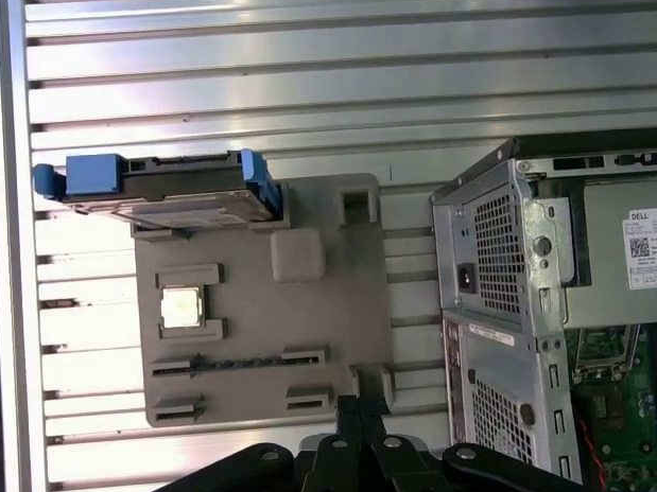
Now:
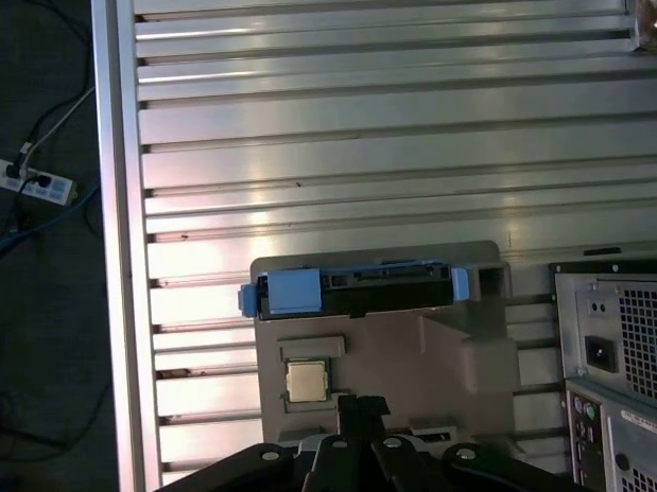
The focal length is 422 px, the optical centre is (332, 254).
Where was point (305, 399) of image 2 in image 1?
[179, 324]
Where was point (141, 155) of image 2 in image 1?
[29, 90]
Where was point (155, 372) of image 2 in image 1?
[40, 302]
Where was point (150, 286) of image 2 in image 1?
[36, 218]
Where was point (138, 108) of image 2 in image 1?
[26, 45]
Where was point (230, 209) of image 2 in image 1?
[116, 143]
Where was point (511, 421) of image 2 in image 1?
[388, 352]
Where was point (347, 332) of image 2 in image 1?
[223, 261]
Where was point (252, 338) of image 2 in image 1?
[133, 269]
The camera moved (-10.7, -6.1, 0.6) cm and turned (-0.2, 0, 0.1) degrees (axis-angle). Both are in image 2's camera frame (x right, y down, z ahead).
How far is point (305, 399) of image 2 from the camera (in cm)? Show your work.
In image 1: (179, 324)
Lens distortion: small
With the camera's turn undone = (179, 324) rotated by (0.2, 0, -0.1) degrees = (179, 323)
Shift in x = 179 − 305 = -126 px
Pixels from centre = 179 − 332 = -153 px
Depth = (focal length × move right − pixels from centre × move ahead) ÷ shift = (422 × (-10.7) − (-153) × 0.6) ÷ (-126) = (-4515.4 − (-91.8)) ÷ (-126) = -4423.6 ÷ (-126) = 35.1 cm
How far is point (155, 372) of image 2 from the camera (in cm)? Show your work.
In image 1: (40, 302)
Lens distortion: small
With the camera's turn undone = (40, 302) rotated by (0.2, 0, -0.1) degrees = (40, 301)
Shift in x = 40 − 155 = -115 px
Pixels from centre = 40 − 332 = -292 px
Depth = (focal length × move right − pixels from centre × move ahead) ÷ shift = (422 × (-10.7) − (-292) × 0.6) ÷ (-115) = (-4515.4 − (-175.2)) ÷ (-115) = -4340.2 ÷ (-115) = 37.7 cm
